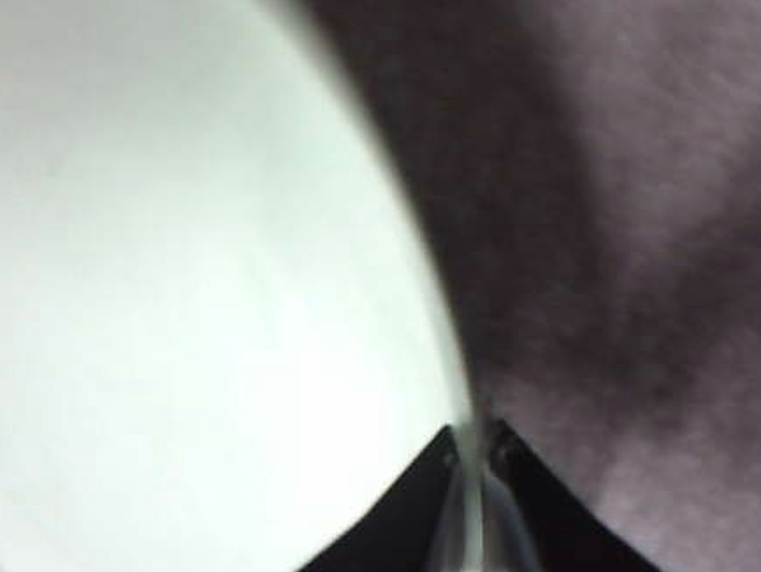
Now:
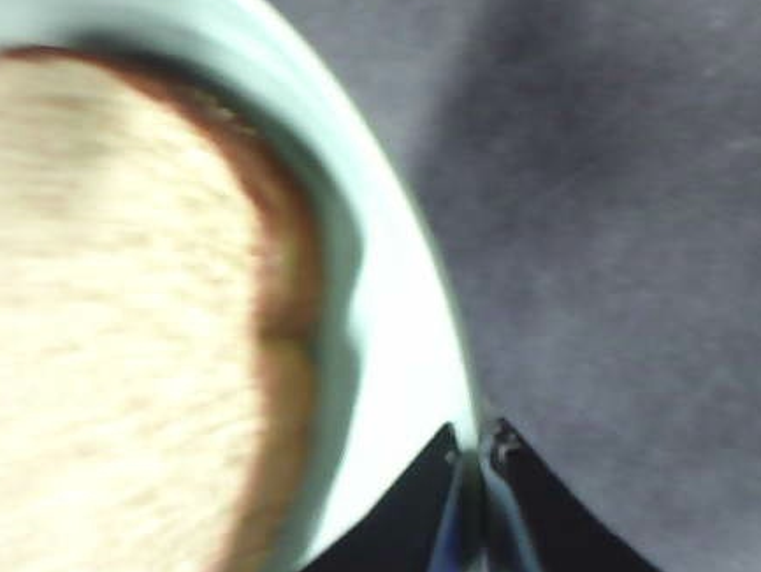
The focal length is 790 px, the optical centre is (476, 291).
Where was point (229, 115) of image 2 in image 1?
out of view
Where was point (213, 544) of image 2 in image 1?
out of view
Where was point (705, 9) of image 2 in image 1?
out of view
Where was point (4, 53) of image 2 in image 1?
out of view
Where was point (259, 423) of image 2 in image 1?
out of view
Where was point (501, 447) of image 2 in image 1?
on the gripper
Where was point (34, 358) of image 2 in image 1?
out of view
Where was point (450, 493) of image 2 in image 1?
on the gripper
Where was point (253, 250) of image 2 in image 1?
out of view
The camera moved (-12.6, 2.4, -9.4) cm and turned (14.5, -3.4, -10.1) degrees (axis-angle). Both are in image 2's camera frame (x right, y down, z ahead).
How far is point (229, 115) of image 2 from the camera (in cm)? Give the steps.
In image 1: out of view, so can't triangulate
Depth by eye ≈ 16.1 cm
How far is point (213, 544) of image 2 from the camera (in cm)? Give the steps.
In image 1: out of view, so can't triangulate
Depth by eye ≈ 16.6 cm
